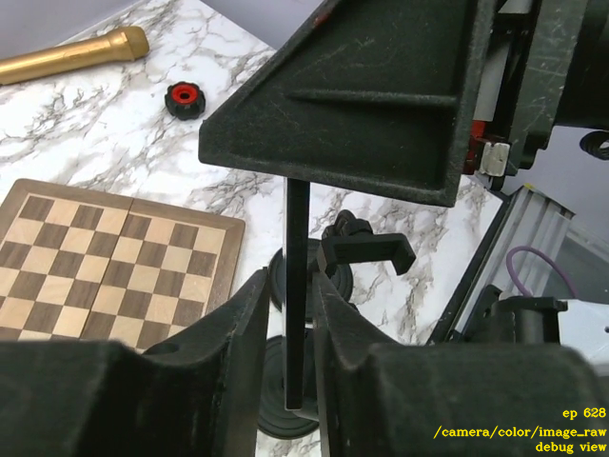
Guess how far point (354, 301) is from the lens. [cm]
Approx. 48.6cm.
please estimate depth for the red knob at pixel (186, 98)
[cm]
Approx. 56.1cm.
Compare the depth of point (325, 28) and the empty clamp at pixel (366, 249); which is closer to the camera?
Point (325, 28).
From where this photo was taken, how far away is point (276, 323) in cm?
Approx. 45.5cm.
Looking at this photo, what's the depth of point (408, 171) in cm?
Approx. 9.9cm.
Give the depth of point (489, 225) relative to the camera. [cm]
Approx. 57.5cm.
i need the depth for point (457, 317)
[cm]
Approx. 50.0cm.
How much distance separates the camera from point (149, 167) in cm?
Approx. 52.0cm.
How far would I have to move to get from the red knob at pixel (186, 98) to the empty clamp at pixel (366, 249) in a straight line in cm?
Approx. 41.7cm.
